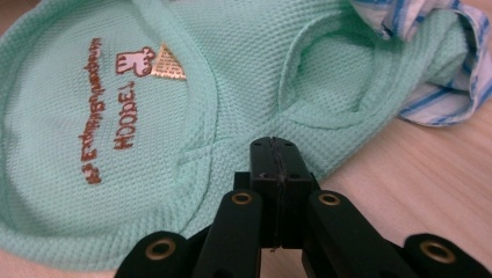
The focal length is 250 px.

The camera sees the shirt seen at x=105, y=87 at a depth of 14 centimeters.
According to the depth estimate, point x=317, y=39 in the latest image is 10 centimeters from the camera.
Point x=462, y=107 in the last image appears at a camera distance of 11 centimeters.
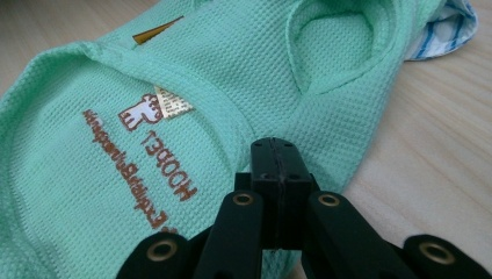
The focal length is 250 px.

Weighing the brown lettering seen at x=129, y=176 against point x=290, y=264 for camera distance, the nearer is point x=290, y=264.
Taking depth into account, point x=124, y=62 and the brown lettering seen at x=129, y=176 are 7 centimeters apart.
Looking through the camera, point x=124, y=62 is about 14 centimeters away.
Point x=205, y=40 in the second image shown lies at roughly 13 centimeters from the camera.
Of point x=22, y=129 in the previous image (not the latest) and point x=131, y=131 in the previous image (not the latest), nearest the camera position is point x=131, y=131 in the previous image (not the latest).
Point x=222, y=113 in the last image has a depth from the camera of 11 centimeters.
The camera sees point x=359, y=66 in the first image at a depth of 10 centimeters.
